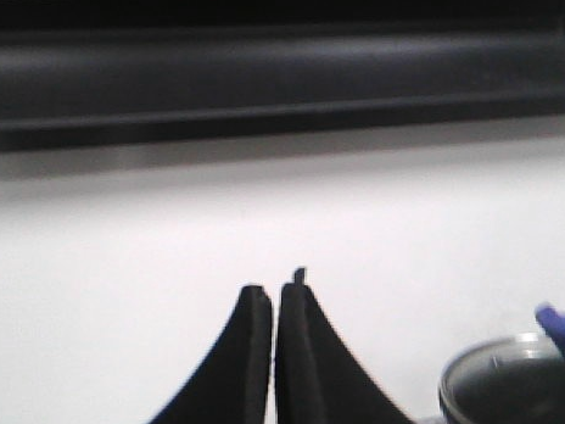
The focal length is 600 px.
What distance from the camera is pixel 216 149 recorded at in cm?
54.7

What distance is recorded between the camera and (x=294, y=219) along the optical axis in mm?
574

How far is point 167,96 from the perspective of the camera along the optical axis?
1.569 feet

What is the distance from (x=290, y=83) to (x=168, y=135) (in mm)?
114

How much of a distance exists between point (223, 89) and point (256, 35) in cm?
5.9

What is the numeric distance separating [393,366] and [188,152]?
299 mm

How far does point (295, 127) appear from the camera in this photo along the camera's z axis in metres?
0.498

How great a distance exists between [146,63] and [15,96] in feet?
0.340

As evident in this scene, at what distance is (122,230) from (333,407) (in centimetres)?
49.2

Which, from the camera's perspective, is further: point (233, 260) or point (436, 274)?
point (436, 274)

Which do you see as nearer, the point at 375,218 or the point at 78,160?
the point at 78,160

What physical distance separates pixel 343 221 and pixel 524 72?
0.728ft

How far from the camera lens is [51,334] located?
1.772 ft

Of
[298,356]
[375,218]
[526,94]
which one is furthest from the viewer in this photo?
[375,218]

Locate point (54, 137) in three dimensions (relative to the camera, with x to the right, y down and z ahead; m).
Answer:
(-0.173, -0.057, 0.448)

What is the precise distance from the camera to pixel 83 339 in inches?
21.55

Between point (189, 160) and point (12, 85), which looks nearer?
point (12, 85)

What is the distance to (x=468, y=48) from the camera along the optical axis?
557mm

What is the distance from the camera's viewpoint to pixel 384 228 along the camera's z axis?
0.596 metres

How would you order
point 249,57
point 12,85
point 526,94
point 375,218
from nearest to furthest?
point 12,85 < point 249,57 < point 526,94 < point 375,218

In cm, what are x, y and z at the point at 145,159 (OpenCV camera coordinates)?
(-12.3, -4.8, 53.4)

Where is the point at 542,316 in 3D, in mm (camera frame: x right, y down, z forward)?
(151, 60, 359)

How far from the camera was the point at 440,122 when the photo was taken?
20.89 inches
